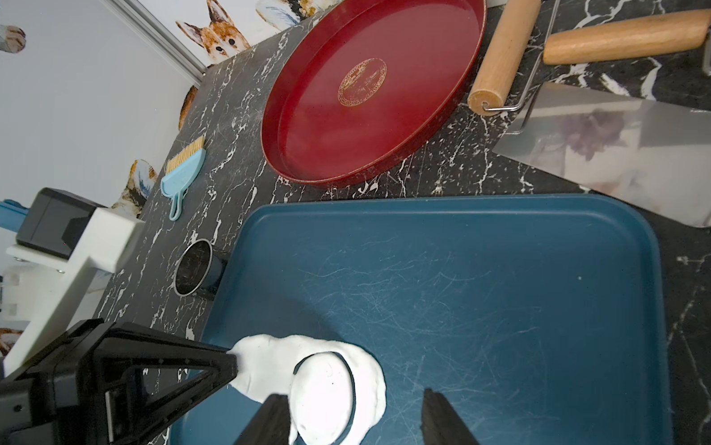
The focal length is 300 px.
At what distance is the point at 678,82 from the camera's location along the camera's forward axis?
0.683 feet

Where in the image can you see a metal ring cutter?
(192, 266)

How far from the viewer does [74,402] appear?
0.500 ft

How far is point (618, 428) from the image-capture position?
151 millimetres

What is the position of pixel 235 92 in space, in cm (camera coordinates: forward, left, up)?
(59.7, 23.4, 23.5)

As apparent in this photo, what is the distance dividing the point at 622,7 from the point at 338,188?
0.930ft

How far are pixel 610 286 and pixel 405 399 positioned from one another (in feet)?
0.475

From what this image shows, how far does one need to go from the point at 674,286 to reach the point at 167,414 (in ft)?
1.043

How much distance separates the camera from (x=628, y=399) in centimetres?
15.3

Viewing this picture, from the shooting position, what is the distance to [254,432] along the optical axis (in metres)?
0.072

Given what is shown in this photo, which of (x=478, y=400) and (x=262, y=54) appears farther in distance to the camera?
(x=262, y=54)

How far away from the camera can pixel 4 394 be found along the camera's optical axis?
0.139 meters

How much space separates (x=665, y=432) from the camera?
0.456ft

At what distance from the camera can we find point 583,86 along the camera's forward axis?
24.2 cm

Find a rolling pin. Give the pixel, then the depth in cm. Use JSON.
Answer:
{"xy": [628, 39], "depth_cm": 21.9}

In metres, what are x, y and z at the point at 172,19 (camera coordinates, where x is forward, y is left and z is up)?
(0.685, 0.407, 0.418)

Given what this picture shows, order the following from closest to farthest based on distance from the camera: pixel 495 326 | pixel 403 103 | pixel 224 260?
pixel 495 326, pixel 403 103, pixel 224 260

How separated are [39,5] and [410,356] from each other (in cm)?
83.7

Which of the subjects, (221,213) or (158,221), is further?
(158,221)
